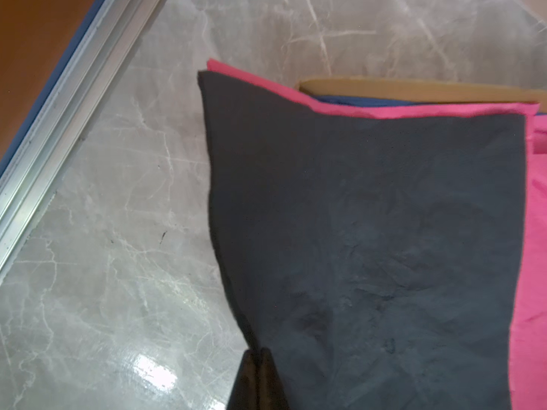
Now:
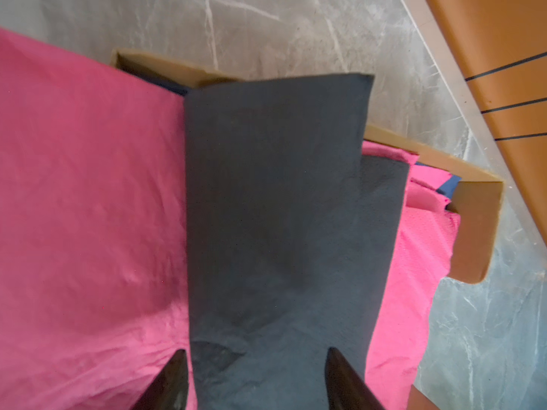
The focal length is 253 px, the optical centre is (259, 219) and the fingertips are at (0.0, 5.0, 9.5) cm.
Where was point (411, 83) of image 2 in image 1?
[515, 46]
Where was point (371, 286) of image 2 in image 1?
[508, 230]
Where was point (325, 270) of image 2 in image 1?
[452, 220]
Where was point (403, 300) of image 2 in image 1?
out of view
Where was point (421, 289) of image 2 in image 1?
out of view
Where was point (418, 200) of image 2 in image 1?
out of view
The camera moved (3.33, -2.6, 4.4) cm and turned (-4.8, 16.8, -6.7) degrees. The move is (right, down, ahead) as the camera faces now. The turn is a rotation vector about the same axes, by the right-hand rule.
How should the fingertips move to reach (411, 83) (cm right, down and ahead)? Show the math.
In image 1: (515, 46)
Lens distortion: small
With the camera's turn undone = (515, 46) rotated by (4.8, -16.8, 6.7) degrees = (420, 78)
Disparity in x = 420 − 411 = 9 px, too small to triangulate
Depth ≈ 18.4 cm
Right of the camera ≈ 11.2 cm
Down from the camera ≈ -9.3 cm
Offset = (right, down, depth) − fingertips = (11.2, -9.3, 18.4) − (0.0, 5.0, 9.5) = (11.2, -14.3, 8.9) cm
Between the fingers? no
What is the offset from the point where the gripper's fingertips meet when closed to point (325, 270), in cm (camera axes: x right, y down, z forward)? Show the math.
In image 1: (452, 220)
Lens distortion: small
With the camera's turn undone = (452, 220) rotated by (4.8, -16.8, 6.7) degrees = (354, 215)
Disparity in y = 215 − 270 = -55 px
Pixels from centre = 215 − 219 = -4 px
Depth = (focal length × move down − pixels from centre × move ahead) / disparity = (253 × (-2.6) − (-4) × 4.4) / (-55) = (-657.8 − (-17.6)) / (-55) = -640.2 / (-55) = 11.6 cm
Right of the camera ≈ 3.1 cm
Down from the camera ≈ 2.2 cm
Offset = (right, down, depth) − fingertips = (3.1, 2.2, 11.6) − (0.0, 5.0, 9.5) = (3.1, -2.8, 2.1) cm
Between the fingers? no
